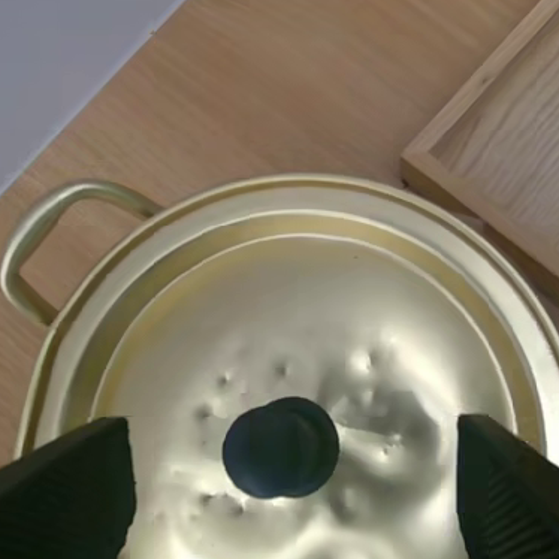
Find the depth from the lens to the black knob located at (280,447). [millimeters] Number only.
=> 147
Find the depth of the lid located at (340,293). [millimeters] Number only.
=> 184
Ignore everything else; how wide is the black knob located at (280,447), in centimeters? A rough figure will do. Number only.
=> 3
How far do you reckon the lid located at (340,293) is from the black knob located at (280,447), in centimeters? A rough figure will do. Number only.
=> 6
